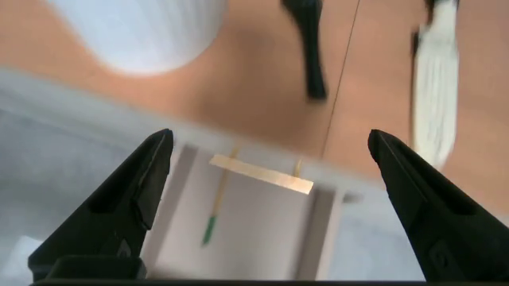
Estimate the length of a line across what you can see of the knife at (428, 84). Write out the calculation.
Actual size ≈ 5.0 cm
Endpoints: (412, 84), (457, 85)
Apparent size = sqrt((457 - 412)^2 + (85 - 84)^2) = 45 px
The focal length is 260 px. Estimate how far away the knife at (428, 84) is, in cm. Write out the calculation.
Distance = focal length * actual size / apparent size = 260 * 5.0 / 45 = 28.9 cm
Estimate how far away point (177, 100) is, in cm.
26.1
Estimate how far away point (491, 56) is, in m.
0.303
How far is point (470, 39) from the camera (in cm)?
30.8
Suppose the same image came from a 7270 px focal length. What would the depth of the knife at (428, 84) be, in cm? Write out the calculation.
Distance = focal length * actual size / apparent size = 7270 * 5.0 / 45 = 807.8 cm
